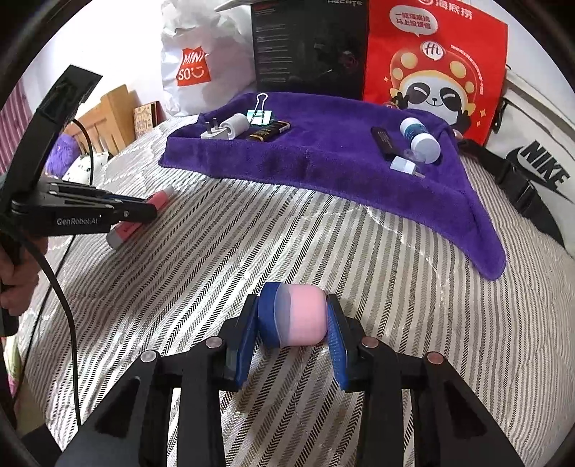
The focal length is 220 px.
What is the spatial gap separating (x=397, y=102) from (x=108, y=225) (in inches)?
15.39

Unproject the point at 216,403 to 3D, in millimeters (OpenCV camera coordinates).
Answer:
(-22, 47, 50)

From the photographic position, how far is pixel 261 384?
9.6 centimetres

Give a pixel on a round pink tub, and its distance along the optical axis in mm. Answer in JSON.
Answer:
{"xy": [306, 316], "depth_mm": 102}

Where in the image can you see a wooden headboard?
[107, 115]

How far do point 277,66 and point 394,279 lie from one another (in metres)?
0.405

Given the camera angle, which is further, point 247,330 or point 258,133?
point 258,133

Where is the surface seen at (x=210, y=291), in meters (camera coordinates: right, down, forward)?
(-0.053, 0.031, 0.134)

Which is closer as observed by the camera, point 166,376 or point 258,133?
point 166,376

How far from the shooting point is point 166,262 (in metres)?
0.149

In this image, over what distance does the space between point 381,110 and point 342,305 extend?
0.965 feet

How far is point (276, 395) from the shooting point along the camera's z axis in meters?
0.092

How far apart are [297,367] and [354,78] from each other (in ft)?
1.311

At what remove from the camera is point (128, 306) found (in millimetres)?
122

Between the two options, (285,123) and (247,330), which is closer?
(247,330)

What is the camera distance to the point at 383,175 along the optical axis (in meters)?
0.150

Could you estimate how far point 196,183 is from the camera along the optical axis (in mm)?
213

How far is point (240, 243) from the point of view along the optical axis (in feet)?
0.519

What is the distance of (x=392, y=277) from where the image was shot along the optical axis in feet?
0.440
